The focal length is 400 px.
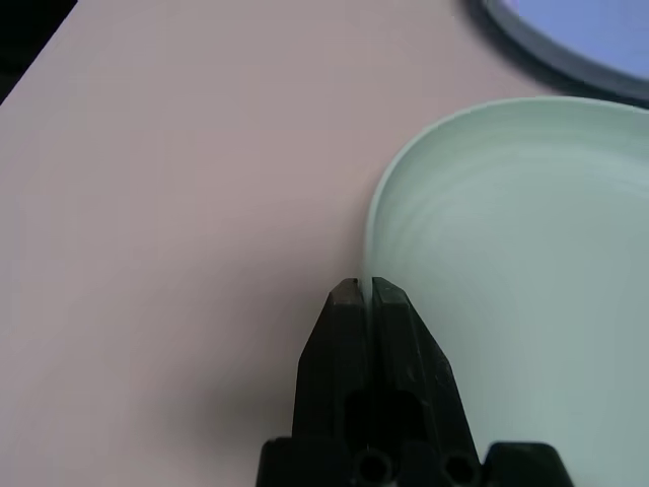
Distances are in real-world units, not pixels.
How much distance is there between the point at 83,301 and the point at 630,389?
190mm

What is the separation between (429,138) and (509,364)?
79 mm

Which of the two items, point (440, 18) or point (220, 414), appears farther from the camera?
point (440, 18)

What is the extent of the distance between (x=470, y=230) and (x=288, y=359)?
0.08m

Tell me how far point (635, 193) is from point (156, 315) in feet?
0.61

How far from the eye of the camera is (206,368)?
14.0 cm

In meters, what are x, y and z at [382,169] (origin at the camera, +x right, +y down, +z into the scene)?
(0.025, -0.032, 0.172)

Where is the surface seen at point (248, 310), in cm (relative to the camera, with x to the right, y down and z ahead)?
(-2.8, 2.5, 14.8)

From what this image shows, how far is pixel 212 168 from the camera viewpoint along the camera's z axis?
0.17 metres

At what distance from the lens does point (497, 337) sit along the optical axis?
127 millimetres

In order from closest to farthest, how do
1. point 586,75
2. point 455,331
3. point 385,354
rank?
point 385,354
point 455,331
point 586,75

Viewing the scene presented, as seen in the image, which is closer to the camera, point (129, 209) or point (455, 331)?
point (455, 331)

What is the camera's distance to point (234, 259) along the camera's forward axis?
0.515ft

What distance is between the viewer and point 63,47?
208 mm

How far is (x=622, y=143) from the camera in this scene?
14.8 cm

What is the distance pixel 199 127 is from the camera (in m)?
0.18

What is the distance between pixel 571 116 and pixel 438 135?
53 mm

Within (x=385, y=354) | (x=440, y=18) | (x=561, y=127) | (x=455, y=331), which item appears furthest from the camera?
(x=440, y=18)

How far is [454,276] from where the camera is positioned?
0.440 ft

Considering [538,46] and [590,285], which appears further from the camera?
[538,46]

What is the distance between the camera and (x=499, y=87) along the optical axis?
0.19m

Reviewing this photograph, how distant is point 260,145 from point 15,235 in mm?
109

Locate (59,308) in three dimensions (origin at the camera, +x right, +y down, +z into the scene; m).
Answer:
(-0.101, 0.025, 0.150)
